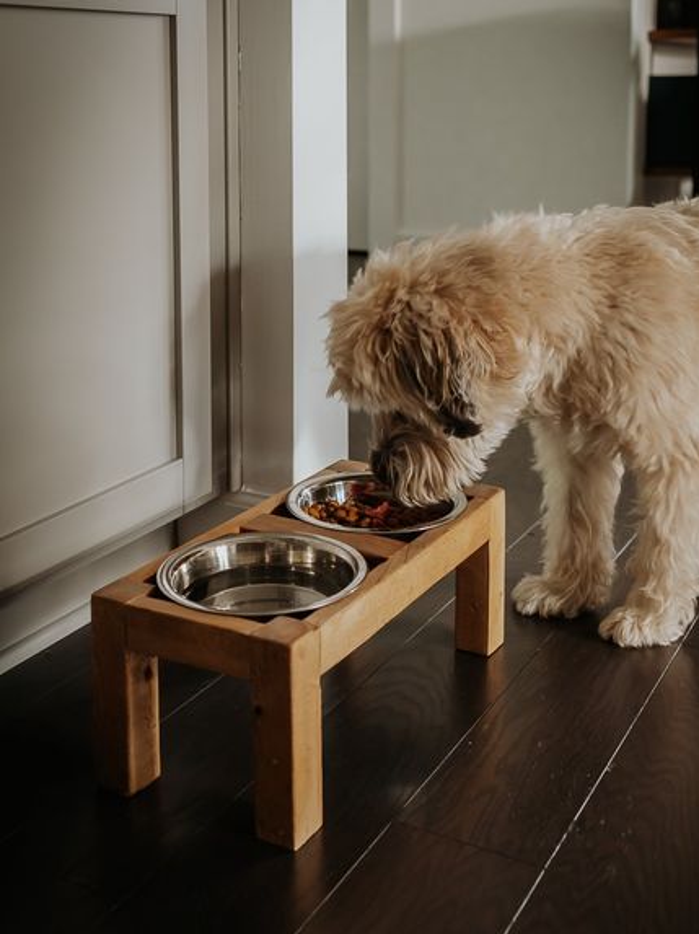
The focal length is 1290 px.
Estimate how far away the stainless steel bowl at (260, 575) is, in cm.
195.7
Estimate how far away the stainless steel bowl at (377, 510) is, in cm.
217.6
